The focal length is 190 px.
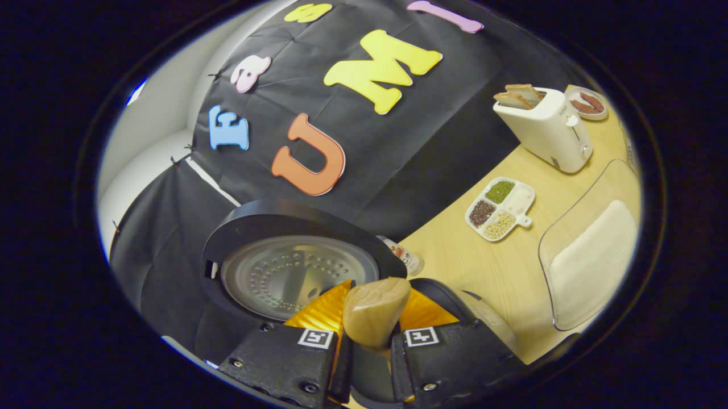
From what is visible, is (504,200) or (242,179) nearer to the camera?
(504,200)

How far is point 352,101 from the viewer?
52.1cm

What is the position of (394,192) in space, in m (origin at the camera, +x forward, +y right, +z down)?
(0.639, 0.098, -0.063)

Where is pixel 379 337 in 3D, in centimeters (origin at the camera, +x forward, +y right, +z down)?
(6.7, 0.6, 7.0)

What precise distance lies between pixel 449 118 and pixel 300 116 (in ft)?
1.725

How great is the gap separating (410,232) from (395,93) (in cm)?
57.7

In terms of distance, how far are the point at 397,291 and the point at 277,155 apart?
75.7cm

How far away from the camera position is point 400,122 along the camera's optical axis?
1.722 ft

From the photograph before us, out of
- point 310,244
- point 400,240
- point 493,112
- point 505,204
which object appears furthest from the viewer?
point 400,240

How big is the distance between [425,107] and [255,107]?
0.705 metres

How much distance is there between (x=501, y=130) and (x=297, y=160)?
755mm

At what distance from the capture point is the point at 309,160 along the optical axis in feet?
2.125

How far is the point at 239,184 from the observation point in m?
0.752

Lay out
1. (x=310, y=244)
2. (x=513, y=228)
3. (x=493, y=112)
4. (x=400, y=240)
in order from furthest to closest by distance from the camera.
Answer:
(x=400, y=240) → (x=493, y=112) → (x=513, y=228) → (x=310, y=244)

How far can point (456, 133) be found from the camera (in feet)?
1.612

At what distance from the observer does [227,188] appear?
772 millimetres

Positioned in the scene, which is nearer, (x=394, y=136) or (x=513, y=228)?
(x=513, y=228)

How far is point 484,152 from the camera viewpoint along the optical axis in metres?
0.494

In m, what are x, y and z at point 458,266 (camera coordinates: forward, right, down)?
(0.372, 0.214, 0.153)

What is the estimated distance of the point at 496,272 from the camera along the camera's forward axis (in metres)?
0.265

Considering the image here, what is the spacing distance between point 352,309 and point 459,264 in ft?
1.286

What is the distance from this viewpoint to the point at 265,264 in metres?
0.134
